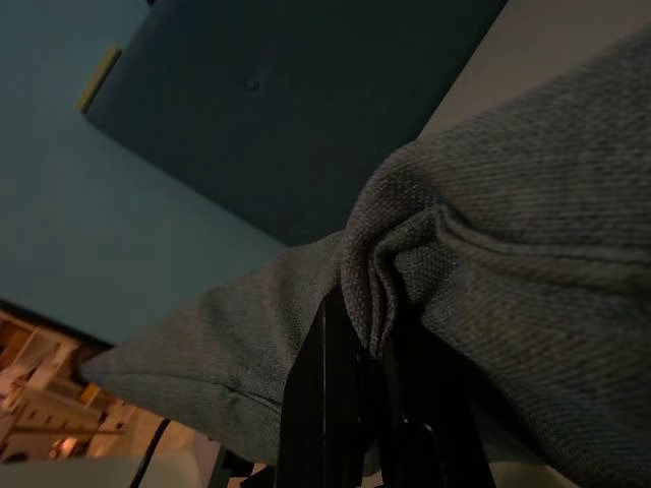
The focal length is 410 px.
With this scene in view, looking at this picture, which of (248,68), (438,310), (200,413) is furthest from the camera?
(248,68)

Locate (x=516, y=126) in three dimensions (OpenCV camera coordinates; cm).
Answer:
(2.8, -1.7, 6.1)

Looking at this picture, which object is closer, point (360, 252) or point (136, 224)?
point (360, 252)

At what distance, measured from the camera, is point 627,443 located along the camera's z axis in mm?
65

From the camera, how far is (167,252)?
0.838 m

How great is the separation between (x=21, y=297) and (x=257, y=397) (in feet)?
2.973

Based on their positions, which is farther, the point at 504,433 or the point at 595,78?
the point at 504,433

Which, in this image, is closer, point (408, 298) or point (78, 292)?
point (408, 298)

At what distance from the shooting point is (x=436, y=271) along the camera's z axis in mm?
78

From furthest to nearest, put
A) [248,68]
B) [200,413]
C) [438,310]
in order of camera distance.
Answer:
[248,68] > [200,413] > [438,310]

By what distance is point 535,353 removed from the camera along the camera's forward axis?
2.47 inches

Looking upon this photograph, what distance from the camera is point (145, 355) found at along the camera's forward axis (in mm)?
146

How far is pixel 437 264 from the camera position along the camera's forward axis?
0.077m

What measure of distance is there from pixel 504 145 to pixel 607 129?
0.042ft

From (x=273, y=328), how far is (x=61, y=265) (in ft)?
2.807

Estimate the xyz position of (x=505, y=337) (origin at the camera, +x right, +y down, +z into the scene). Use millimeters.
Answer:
(29, 16, 66)

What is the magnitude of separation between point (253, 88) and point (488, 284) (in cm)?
71.3

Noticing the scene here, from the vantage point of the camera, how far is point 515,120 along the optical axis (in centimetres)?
6.1

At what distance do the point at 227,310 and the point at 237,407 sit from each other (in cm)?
3.0

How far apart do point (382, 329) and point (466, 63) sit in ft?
2.879

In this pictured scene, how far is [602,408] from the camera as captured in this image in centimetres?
6.1

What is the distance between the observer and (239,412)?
0.406 ft

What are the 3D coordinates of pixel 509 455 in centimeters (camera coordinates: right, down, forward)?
(3.9, 4.6, 8.7)
